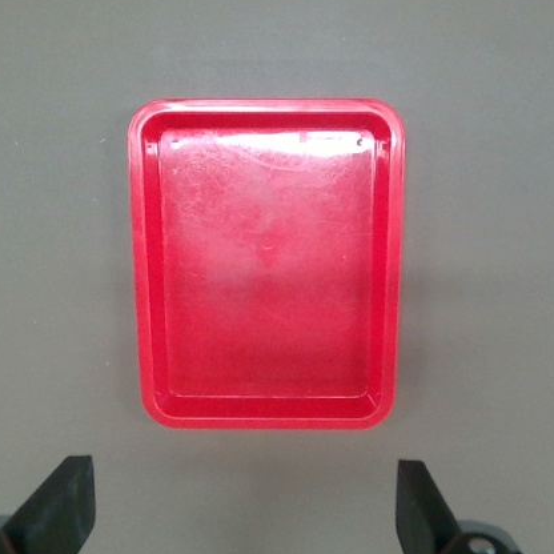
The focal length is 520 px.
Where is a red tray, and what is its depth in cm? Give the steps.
Pixel: (265, 268)
Edges: (266, 100), (266, 428)
Size in the image = 428 - 100 = 328 px
Actual size ≈ 33.1 cm
Depth = focal length · actual size / size in the image = 520 · 33.1 / 328 = 52.5 cm
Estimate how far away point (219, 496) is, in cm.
59.0
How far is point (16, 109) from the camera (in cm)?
51.7
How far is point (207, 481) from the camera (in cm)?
58.7
